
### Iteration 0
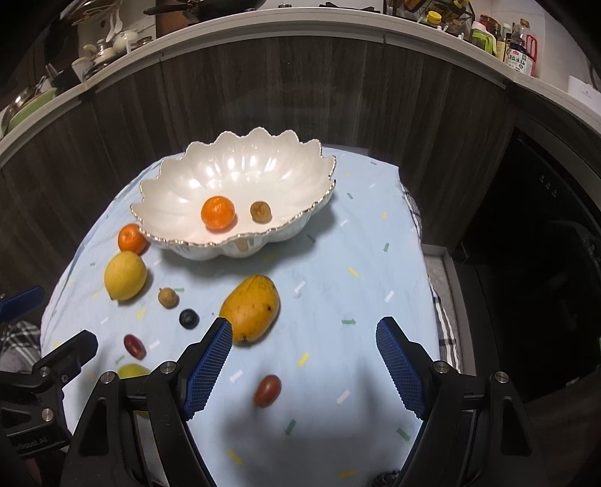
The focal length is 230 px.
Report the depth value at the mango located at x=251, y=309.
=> Roughly 0.193 meters

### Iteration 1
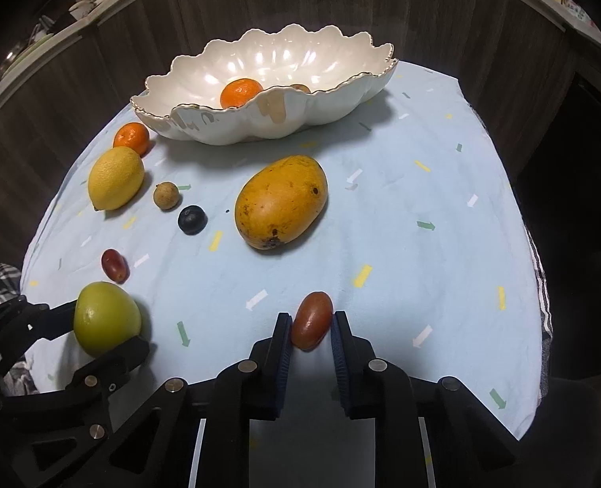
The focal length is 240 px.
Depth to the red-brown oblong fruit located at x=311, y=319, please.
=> Roughly 0.112 meters
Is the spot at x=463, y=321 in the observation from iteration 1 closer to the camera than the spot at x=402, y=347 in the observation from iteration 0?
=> No
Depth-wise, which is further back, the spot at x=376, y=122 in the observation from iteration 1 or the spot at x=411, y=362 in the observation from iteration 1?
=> The spot at x=376, y=122 in the observation from iteration 1
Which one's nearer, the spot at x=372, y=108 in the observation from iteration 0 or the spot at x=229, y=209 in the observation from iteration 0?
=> The spot at x=229, y=209 in the observation from iteration 0
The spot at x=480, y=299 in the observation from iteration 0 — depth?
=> Roughly 0.576 meters
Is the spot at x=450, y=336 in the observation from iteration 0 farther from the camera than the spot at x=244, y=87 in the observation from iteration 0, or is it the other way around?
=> The spot at x=244, y=87 in the observation from iteration 0
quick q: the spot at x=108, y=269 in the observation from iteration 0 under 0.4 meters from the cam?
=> Yes
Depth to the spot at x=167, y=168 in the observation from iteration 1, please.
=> Roughly 0.206 meters
